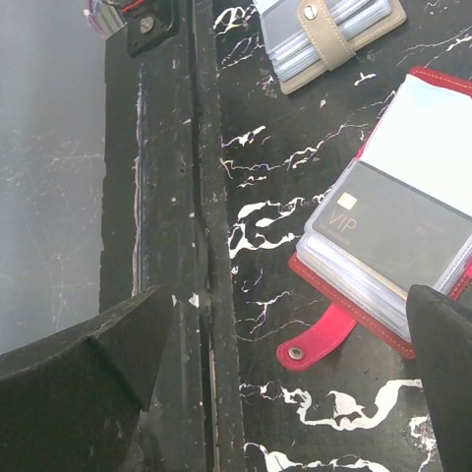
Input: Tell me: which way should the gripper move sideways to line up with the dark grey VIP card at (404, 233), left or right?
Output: right
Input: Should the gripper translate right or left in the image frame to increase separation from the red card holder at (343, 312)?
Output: left
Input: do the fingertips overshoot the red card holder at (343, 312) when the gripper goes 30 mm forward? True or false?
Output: false
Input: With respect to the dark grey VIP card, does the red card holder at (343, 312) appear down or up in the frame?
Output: down
